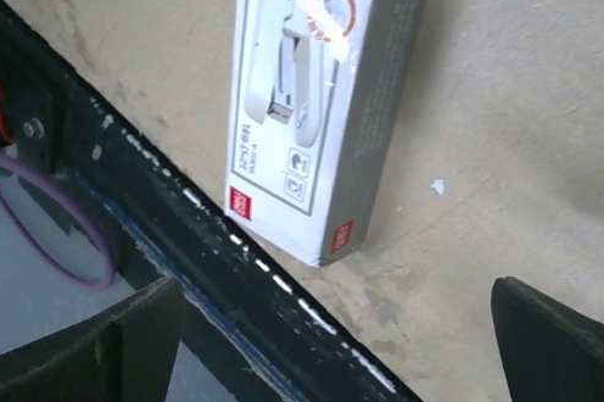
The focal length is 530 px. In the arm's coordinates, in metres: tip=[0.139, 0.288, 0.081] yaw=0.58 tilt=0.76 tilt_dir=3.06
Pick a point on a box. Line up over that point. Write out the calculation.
Box: pixel (330, 0)
Spot straight below the gripper: (451, 207)
Error right in the image: about -0.027 m
Error up in the image: about 0.073 m
Image right, in the arm's axes = (cos(yaw), sin(yaw)) = (cos(0.58), sin(0.58)) = (0.836, 0.548)
Image up, in the arm's axes = (-sin(yaw), cos(yaw)) = (-0.548, 0.836)
Move = error right * image right + error up * image up = -0.027 * (0.836, 0.548) + 0.073 * (-0.548, 0.836) = (-0.063, 0.046) m
New position = tip + move = (0.139, 0.288) + (-0.063, 0.046) = (0.076, 0.334) m
Length of the move = sqrt((-0.063)^2 + 0.046^2) = 0.078 m
Lined up before the move (within 0.02 m)? 0.078 >= 0.02, so no
